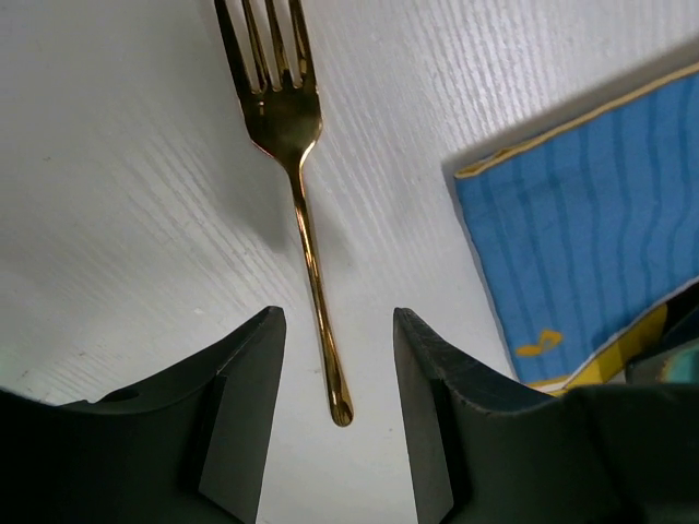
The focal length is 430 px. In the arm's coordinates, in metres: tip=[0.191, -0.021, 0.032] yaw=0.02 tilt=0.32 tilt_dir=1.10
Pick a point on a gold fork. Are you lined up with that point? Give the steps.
Gold fork: pixel (282, 114)
Spot straight below the gripper: (328, 274)
Offset right in the image ≈ -0.012 m
Offset up in the image ≈ 0.063 m
Image right, in the arm's axes = (cos(yaw), sin(yaw)) = (cos(0.02), sin(0.02)) = (1.000, 0.020)
Image up, in the arm's axes = (-sin(yaw), cos(yaw)) = (-0.020, 1.000)
Move = offset right · image right + offset up · image up = -0.012 · (1.000, 0.020) + 0.063 · (-0.020, 1.000) = (-0.013, 0.063) m
New position = tip + move = (0.191, -0.021) + (-0.013, 0.063) = (0.178, 0.042) m
Distance to move = √((-0.013)² + 0.063²) = 0.064 m
Lined up (within 0.02 m)? 0.064 ≥ 0.02, so no
